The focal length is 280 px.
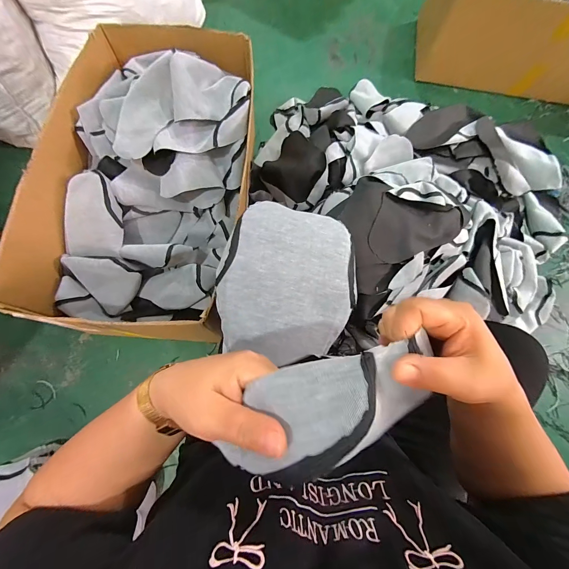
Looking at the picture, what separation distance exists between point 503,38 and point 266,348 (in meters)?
1.362

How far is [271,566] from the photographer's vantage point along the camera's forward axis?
0.178 metres

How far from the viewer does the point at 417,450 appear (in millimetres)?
418

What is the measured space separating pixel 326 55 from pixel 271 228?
3.882 feet

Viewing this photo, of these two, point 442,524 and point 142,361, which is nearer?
point 442,524

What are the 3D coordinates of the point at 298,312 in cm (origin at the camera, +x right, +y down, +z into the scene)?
(2.0, 3.8, 38.7)

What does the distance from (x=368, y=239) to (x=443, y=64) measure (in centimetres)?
94.0

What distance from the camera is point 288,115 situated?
3.463 ft

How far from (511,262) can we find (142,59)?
1210mm

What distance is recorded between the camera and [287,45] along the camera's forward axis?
120.9 cm

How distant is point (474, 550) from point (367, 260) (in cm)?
53.8

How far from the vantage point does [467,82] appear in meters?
1.126

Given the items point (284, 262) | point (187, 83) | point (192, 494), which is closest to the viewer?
point (192, 494)

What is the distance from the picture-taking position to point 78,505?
0.234m

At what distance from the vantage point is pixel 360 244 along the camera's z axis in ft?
2.191

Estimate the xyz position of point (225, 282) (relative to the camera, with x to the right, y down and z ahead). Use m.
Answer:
(-0.082, -0.002, 0.389)

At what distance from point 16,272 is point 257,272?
536 millimetres

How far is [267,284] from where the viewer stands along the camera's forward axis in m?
0.385

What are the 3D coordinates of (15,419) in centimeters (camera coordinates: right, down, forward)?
(-67.9, 34.2, 71.1)

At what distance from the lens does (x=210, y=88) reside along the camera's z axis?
684mm

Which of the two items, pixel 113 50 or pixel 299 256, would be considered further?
pixel 113 50

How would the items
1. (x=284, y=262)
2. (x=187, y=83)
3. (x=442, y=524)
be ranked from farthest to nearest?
(x=187, y=83) > (x=284, y=262) > (x=442, y=524)

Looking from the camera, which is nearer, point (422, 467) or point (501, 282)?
point (422, 467)
